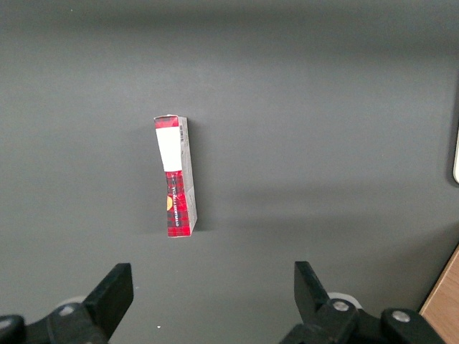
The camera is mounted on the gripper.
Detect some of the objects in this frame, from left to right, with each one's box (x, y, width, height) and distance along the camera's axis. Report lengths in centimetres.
- white plastic object: [55, 296, 31, 13], 61.6 cm
- red and white box: [154, 115, 43, 122], 44.0 cm
- white plastic object: [328, 292, 35, 17], 58.2 cm

